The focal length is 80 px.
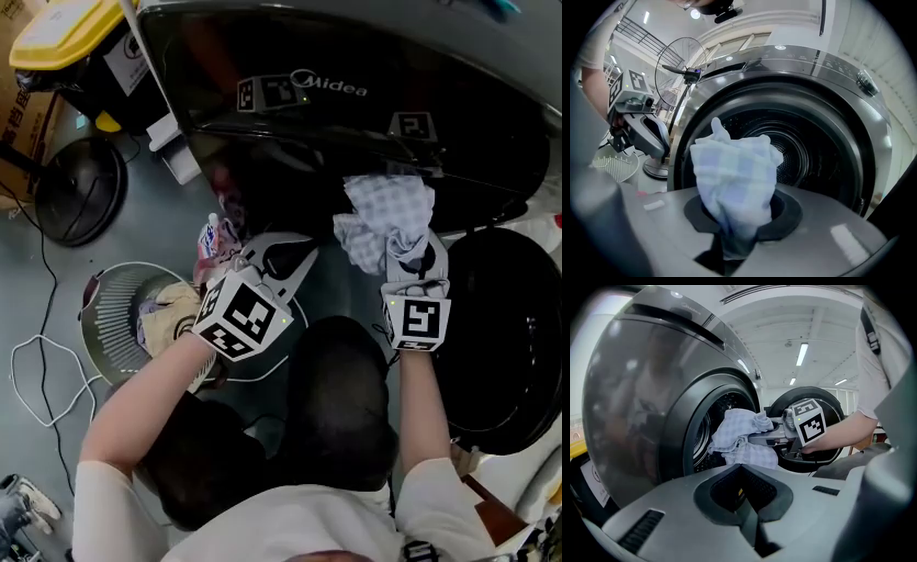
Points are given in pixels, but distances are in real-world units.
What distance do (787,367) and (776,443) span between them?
13.161ft

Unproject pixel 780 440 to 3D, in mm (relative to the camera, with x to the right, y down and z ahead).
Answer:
(94, 42, 189)

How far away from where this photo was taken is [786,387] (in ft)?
16.21

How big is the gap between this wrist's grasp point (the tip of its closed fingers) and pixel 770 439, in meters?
0.10

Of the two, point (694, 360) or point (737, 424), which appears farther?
point (737, 424)

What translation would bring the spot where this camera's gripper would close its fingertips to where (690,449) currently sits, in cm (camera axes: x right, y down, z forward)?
(-8.8, -1.4, 0.1)

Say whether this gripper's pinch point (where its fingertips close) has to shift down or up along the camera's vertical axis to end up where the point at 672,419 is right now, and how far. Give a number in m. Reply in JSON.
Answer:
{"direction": "up", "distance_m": 0.059}

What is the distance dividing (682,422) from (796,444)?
0.758ft

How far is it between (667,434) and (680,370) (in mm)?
85

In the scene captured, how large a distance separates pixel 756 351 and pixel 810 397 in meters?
2.77

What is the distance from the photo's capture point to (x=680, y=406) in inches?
3.64

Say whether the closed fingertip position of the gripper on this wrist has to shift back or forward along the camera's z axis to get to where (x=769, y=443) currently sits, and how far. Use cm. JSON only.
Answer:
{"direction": "forward", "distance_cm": 8.8}

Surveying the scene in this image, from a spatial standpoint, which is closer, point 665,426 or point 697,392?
point 665,426

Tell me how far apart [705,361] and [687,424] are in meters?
0.11

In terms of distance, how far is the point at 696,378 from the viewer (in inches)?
4.20

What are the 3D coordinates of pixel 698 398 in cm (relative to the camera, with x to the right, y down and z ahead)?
(-7.0, -4.0, 11.9)

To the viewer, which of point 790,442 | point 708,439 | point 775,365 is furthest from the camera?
point 775,365

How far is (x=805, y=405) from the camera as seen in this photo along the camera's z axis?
0.569 feet

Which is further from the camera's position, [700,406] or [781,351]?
[781,351]

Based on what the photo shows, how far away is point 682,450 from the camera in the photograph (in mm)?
99

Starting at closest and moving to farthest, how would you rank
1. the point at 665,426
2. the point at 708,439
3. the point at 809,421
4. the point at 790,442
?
1. the point at 665,426
2. the point at 809,421
3. the point at 790,442
4. the point at 708,439

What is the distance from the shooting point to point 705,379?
124 millimetres

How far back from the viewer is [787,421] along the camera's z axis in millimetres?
189

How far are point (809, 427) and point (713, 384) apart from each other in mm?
211

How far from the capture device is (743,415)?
8.27 inches

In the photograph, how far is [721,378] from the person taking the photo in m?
0.16

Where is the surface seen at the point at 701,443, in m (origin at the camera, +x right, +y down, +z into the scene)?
(-0.331, 0.162, 0.626)
